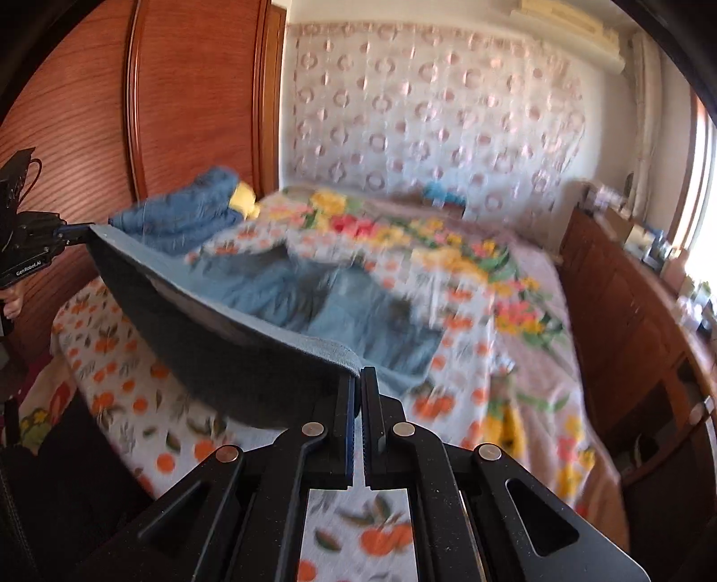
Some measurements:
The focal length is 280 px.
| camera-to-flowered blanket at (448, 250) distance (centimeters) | 113.0 |
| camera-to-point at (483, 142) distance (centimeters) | 165.8 |
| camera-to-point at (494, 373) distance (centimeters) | 61.9 |
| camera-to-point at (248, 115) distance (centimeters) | 109.2 |
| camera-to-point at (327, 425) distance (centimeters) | 8.3 |
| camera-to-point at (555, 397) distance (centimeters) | 57.4 |
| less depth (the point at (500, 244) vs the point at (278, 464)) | point at (278, 464) |
